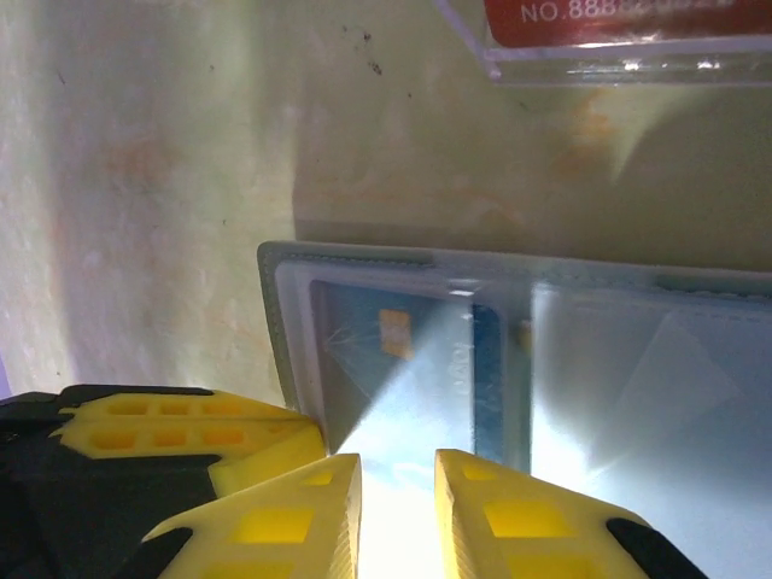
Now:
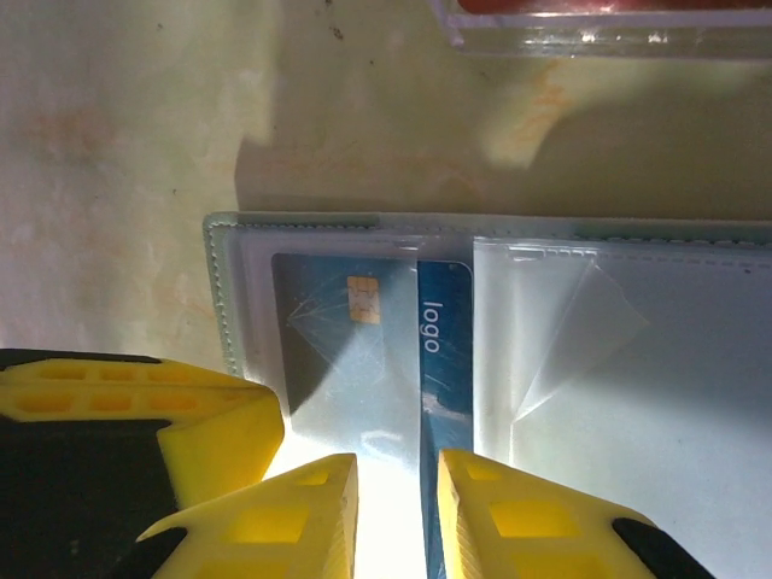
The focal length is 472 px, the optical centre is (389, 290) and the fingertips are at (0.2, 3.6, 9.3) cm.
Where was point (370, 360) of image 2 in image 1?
[402, 393]
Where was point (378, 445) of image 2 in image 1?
[409, 476]
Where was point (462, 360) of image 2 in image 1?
[494, 403]
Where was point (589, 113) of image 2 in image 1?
[635, 144]
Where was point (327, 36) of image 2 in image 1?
[366, 71]
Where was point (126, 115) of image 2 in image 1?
[181, 150]
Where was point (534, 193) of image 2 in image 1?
[579, 227]
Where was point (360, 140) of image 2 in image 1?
[399, 172]
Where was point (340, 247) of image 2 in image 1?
[379, 281]
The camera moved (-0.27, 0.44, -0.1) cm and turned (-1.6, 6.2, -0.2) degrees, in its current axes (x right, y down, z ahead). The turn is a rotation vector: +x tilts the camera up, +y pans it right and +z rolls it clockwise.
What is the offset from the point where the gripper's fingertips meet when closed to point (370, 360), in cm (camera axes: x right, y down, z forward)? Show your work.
In image 1: (402, 393)
Lens distortion: too large to triangulate
Estimated depth ≈ 11.1 cm
Right of the camera = (x − centre x) × depth ÷ focal length = (370 − 389) × 11.1 ÷ 472 = -0.4 cm
Down from the camera = (y − centre y) × depth ÷ focal length = (360 − 290) × 11.1 ÷ 472 = 1.6 cm
From the fingertips = (right, down, depth) − fingertips = (-0.4, 1.6, 11.1) − (0.2, 3.6, 9.3) = (-0.6, -2.0, 1.8) cm
If I closed now, would that point be between the fingertips? no
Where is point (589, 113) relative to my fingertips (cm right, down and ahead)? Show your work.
In image 1: (635, 144)
Lens distortion: small
With the camera's turn undone = (635, 144) rotated by (1.6, -6.2, 0.2) degrees = (576, 138)
Disparity in y = 138 − 113 = 25 px
Pixels from centre = 138 − 290 = -152 px
Depth = (focal length × move down − pixels from centre × move ahead) ÷ disparity = (472 × 0.44 − (-152) × (-0.1)) ÷ 25 = (207.68 − 15.2) ÷ 25 = 192.48 ÷ 25 = 7.7 cm
Right of the camera = (x − centre x) × depth ÷ focal length = (589 − 389) × 7.7 ÷ 472 = 3.3 cm
Down from the camera = (y − centre y) × depth ÷ focal length = (113 − 290) × 7.7 ÷ 472 = -2.9 cm
From the fingertips = (right, down, depth) − fingertips = (3.3, -2.9, 7.7) − (0.2, 3.6, 9.3) = (3.1, -6.5, -1.6) cm
If I closed now, would that point be between the fingertips? no
